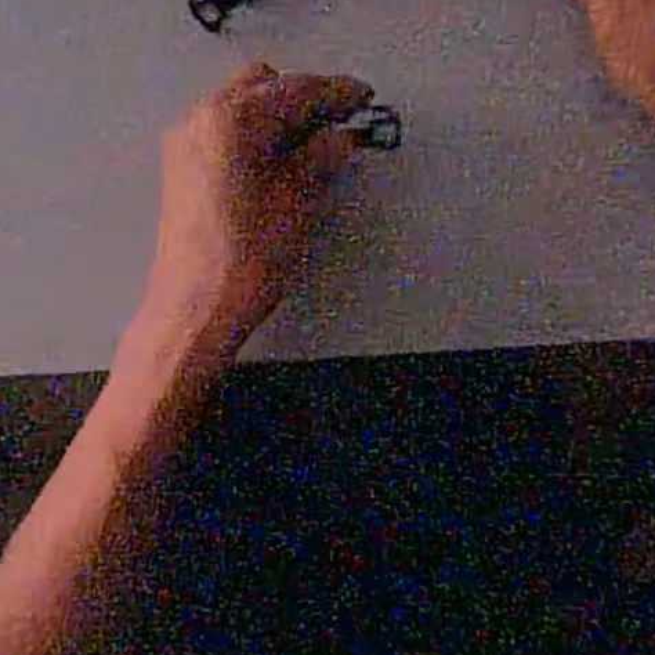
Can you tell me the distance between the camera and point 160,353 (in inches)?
11.88

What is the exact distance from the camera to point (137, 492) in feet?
1.015

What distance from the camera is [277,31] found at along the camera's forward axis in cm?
38.7

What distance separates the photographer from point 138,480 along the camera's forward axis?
30.8 cm
